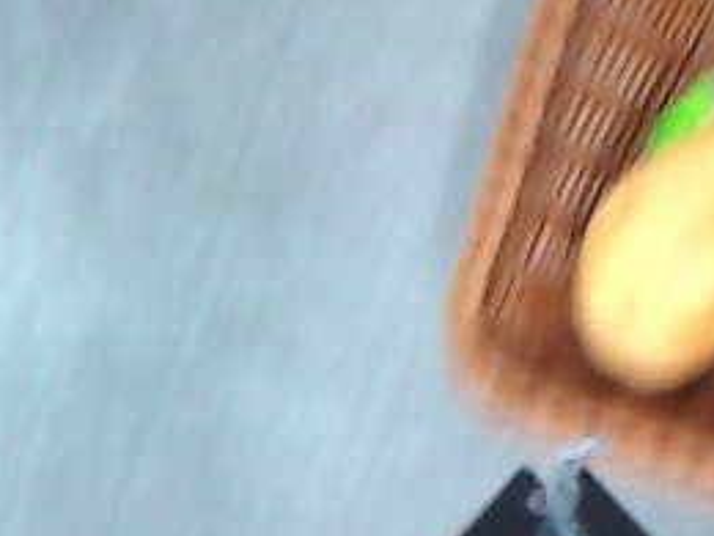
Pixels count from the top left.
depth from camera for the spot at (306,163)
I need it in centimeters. 47.5
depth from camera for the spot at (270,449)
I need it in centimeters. 46.5
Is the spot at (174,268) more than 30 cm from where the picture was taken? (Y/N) Y
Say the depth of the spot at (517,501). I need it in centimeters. 11.7
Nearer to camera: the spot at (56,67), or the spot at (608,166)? spot at (608,166)
